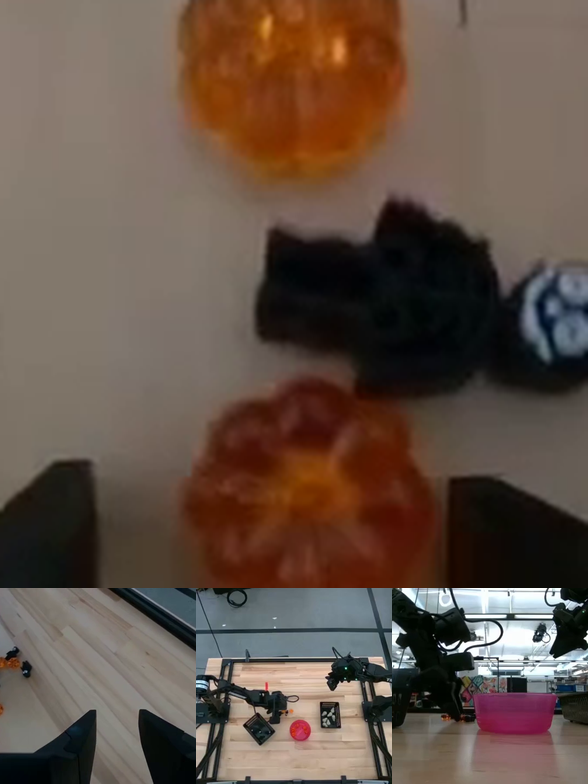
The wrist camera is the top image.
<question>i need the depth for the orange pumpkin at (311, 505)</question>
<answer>0.108 meters.</answer>
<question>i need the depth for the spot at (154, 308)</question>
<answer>0.116 meters.</answer>
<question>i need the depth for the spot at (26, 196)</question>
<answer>0.118 meters.</answer>
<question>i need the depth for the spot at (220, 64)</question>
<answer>0.118 meters.</answer>
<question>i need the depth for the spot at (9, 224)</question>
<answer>0.118 meters.</answer>
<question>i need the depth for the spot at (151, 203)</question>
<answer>0.118 meters.</answer>
